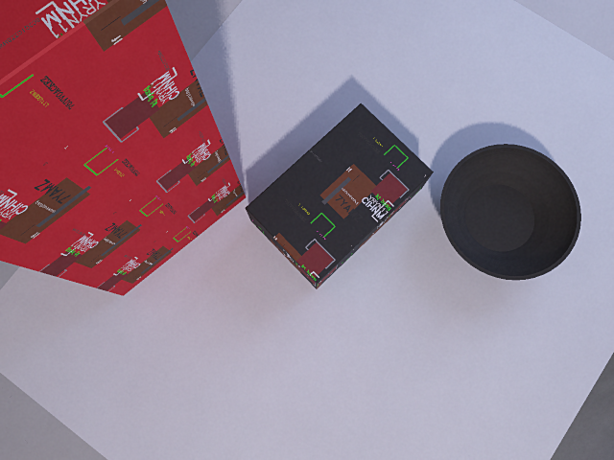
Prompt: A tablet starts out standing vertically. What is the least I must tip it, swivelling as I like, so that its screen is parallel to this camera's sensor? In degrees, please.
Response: about 78°

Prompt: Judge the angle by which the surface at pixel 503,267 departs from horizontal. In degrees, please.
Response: about 47°

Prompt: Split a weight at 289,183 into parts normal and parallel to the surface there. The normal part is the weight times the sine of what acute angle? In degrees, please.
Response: about 90°

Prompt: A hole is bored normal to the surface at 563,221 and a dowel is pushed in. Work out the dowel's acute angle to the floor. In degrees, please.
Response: about 42°

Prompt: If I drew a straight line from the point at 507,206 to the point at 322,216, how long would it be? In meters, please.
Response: about 0.14 m

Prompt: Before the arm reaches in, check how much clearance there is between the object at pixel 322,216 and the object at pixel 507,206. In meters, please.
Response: about 0.01 m

